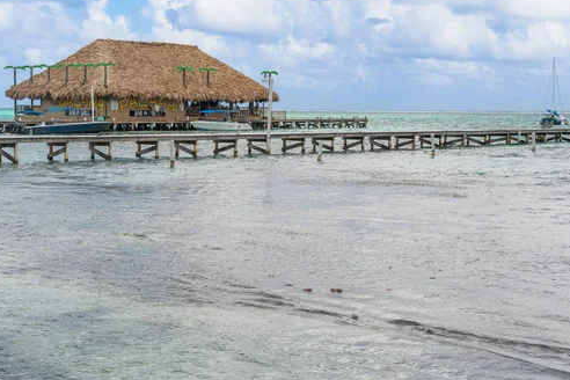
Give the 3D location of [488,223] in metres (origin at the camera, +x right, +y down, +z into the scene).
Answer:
(4.63, 0.75, 17.67)

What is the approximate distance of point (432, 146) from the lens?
142 ft

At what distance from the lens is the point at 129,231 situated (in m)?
16.4

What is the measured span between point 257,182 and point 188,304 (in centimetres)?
1806

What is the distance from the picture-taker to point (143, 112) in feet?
215

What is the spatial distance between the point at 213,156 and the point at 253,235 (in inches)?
1037

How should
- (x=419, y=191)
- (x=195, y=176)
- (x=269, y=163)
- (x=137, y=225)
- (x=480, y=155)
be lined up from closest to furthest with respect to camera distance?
(x=137, y=225) < (x=419, y=191) < (x=195, y=176) < (x=269, y=163) < (x=480, y=155)

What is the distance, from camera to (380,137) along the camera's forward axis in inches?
1891

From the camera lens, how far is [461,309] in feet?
32.0

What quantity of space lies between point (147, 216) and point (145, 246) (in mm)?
4428

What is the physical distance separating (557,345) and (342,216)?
35.4 feet

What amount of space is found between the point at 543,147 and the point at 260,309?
163 ft

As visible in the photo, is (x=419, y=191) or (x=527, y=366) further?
(x=419, y=191)

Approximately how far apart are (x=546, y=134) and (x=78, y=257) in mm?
55734

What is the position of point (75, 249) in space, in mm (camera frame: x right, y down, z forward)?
(-3767, 1074, 14182)

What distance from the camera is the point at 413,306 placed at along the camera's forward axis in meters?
9.89

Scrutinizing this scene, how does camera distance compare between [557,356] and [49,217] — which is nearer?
[557,356]

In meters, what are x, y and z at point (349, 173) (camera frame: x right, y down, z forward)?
(2.65, -0.69, 32.09)

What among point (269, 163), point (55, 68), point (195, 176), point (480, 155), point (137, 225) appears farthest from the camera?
point (55, 68)

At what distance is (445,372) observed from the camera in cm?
743

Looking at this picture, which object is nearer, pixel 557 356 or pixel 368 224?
pixel 557 356

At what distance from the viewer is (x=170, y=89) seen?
66.8m

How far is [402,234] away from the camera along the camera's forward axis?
52.5 feet
